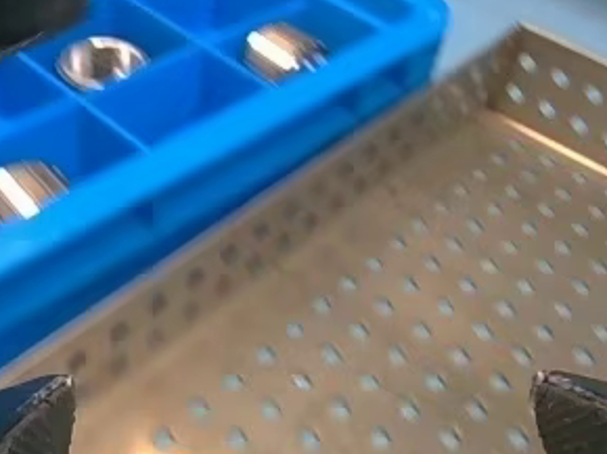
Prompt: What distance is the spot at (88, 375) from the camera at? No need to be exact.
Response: 24 centimeters

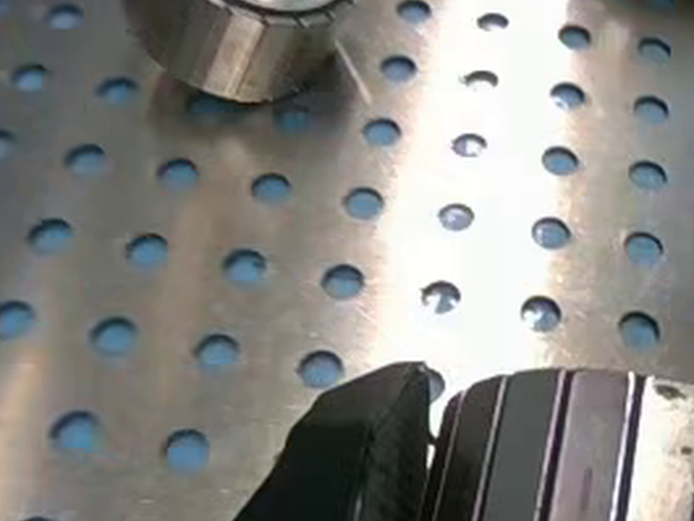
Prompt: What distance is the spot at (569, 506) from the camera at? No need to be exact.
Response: 8 centimeters

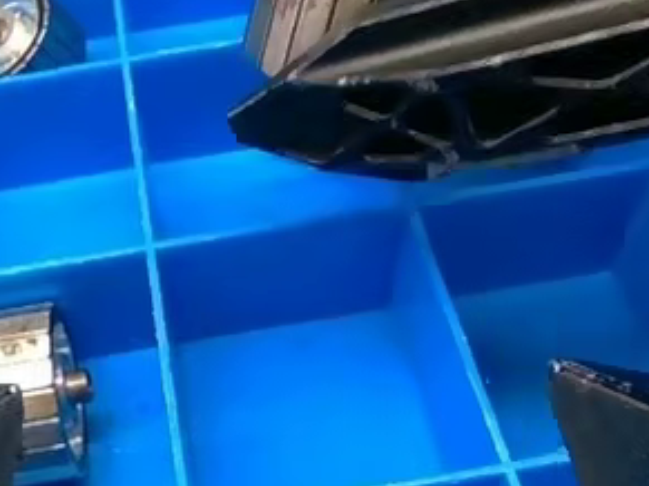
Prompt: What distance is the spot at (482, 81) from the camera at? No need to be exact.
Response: 13 centimeters

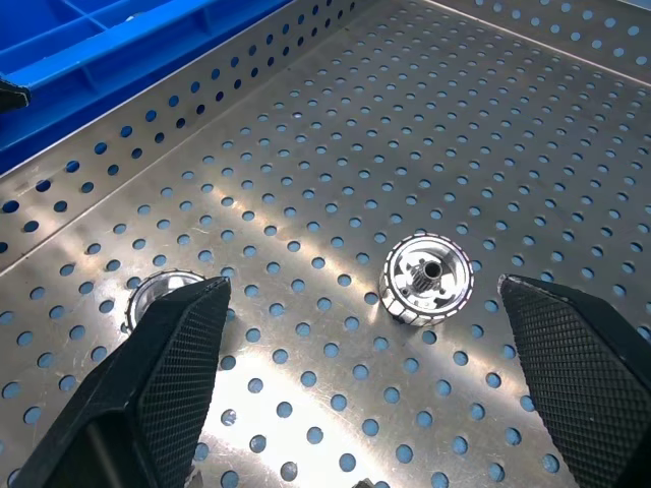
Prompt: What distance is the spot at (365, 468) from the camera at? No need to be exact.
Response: 16 centimeters

